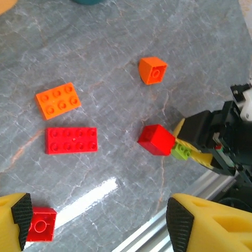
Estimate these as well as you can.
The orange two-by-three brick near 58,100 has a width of 32 millimeters.
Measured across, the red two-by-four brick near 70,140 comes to 32 millimeters.
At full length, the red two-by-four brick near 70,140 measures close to 66 millimeters.
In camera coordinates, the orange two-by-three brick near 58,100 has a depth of 249 millimeters.
